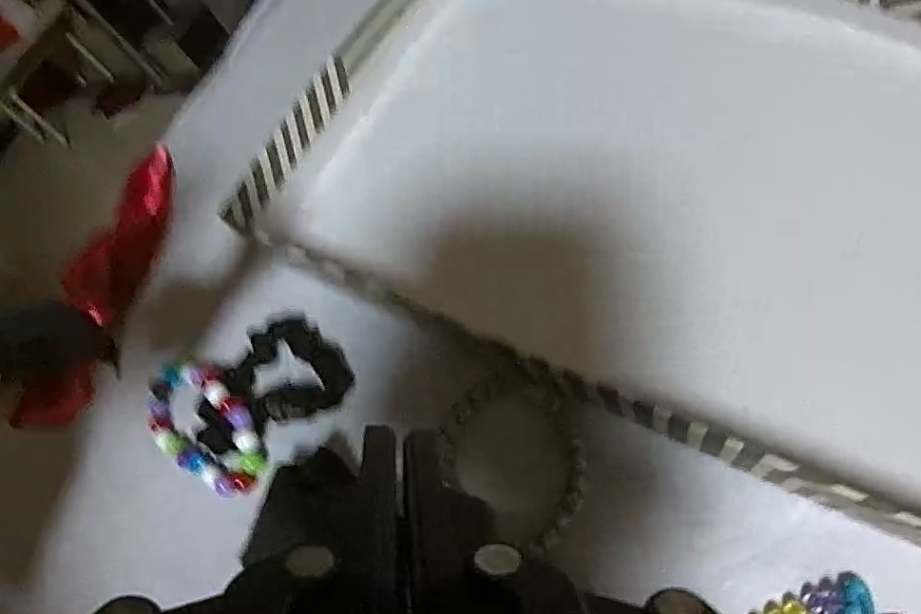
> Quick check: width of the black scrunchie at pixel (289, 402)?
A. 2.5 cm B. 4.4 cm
B
